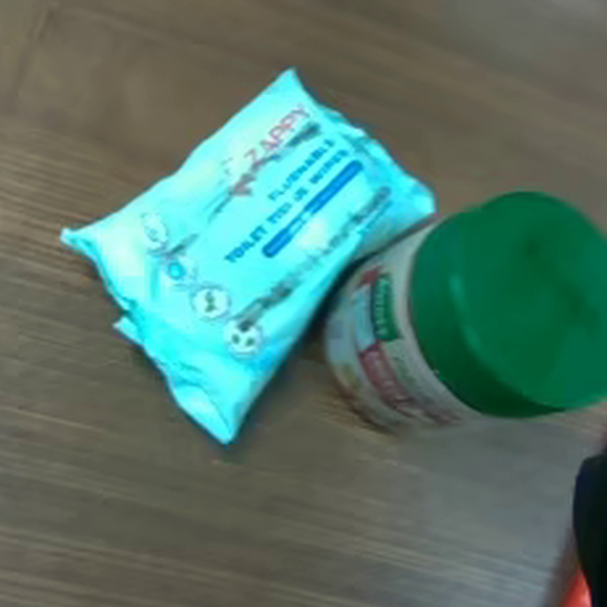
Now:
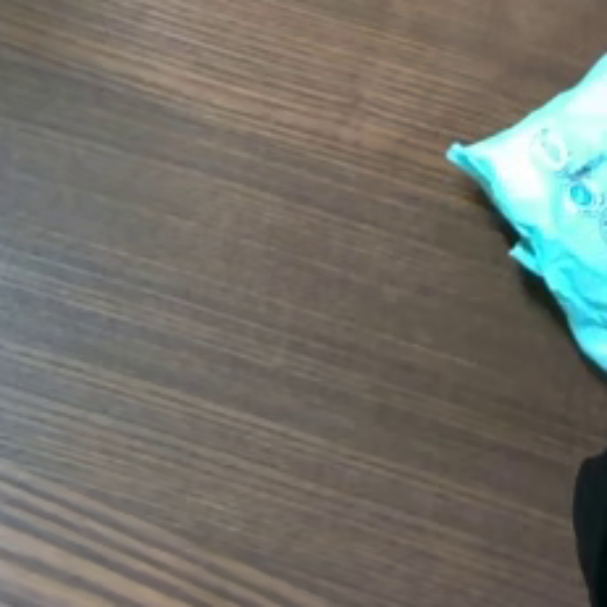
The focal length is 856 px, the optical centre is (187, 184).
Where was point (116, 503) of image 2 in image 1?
out of view
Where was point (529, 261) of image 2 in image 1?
[132, 332]
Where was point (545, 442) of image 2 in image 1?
[153, 492]
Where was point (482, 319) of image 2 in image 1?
[97, 384]
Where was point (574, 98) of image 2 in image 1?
[172, 184]
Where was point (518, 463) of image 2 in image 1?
[128, 514]
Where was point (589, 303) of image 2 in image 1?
[182, 366]
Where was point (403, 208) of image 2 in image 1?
[27, 286]
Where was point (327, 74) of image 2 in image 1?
out of view
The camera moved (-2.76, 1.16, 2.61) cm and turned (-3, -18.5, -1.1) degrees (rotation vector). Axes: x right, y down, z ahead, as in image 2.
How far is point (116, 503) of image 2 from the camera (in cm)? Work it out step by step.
Same point in image 1: out of view, so can't triangulate
Depth by eye ≈ 24.2 cm
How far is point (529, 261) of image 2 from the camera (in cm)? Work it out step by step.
Same point in image 1: (132, 332)
Lens distortion: small
With the camera's turn undone = (132, 332) rotated by (3, 18.5, 1.1) degrees = (410, 291)
Shift in x = 410 − 529 = -119 px
Pixels from centre = 410 − 187 = 223 px
Depth = (focal length × move right − pixels from centre × move ahead) / shift = (856 × (-2.76) − 223 × 2.61) / (-119) = (-2362.56 − 582.03) / (-119) = -2944.59 / (-119) = 24.7 cm
